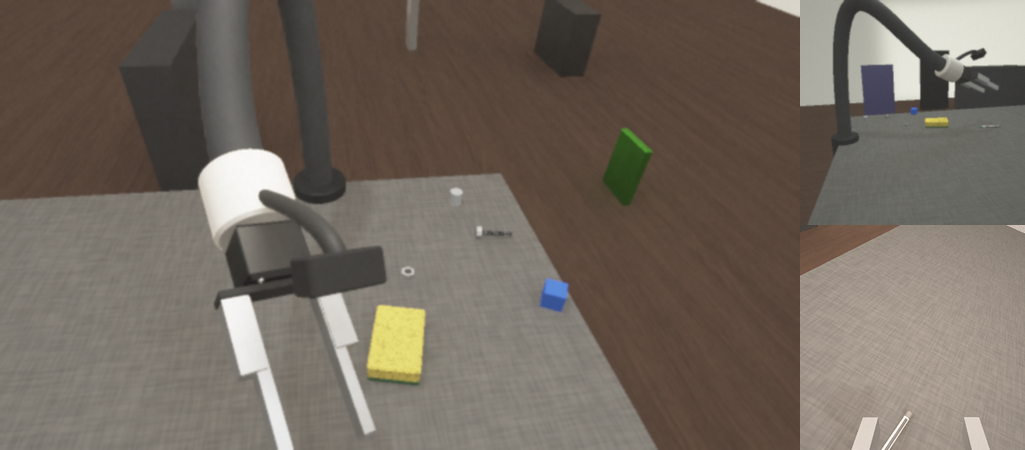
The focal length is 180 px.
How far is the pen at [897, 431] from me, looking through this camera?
9.2 inches

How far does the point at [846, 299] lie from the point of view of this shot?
14.7 inches

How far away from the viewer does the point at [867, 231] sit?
85.6 inches

